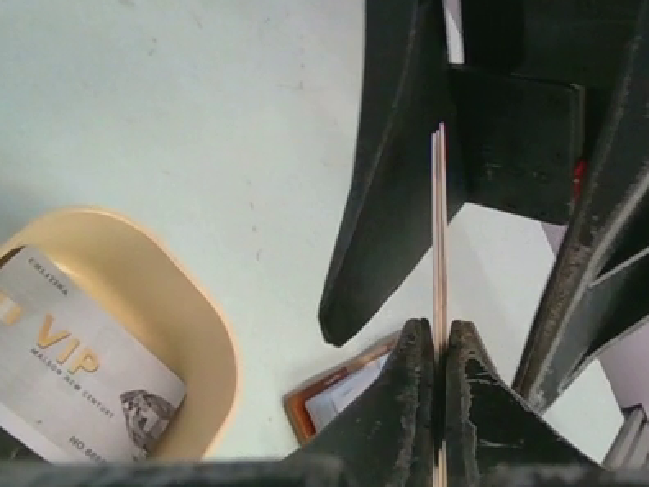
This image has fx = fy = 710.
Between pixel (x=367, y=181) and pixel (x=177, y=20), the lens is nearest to pixel (x=367, y=181).
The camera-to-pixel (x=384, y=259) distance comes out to 0.206 m.
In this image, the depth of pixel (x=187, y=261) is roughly 0.361 m.
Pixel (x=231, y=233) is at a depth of 0.392 m.
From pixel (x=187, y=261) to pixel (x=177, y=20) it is 0.153 m.
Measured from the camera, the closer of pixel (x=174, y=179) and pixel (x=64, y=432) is pixel (x=64, y=432).
